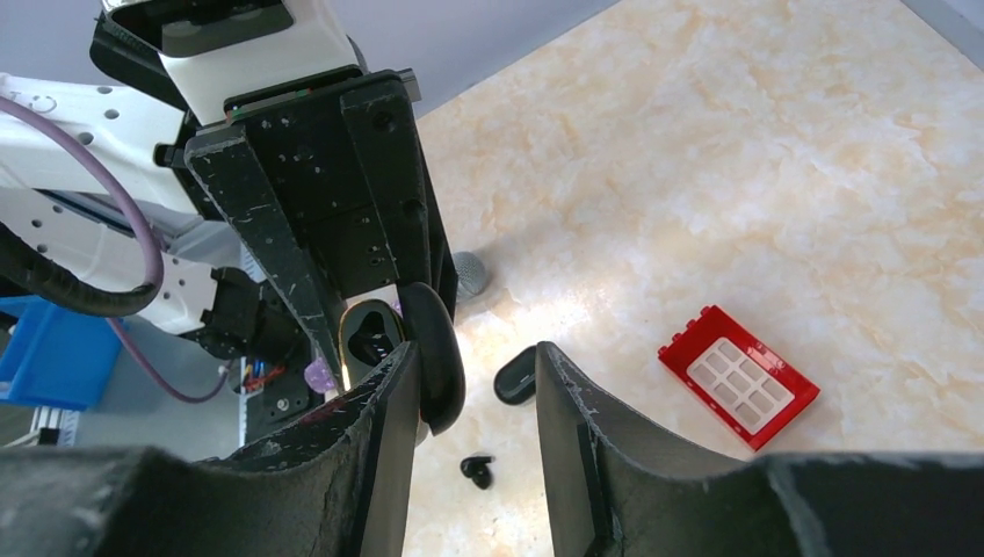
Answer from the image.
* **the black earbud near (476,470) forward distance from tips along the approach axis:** 8.7 centimeters
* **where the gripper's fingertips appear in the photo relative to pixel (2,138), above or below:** Below
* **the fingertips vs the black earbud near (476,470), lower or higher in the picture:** Higher
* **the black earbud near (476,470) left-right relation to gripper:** Left
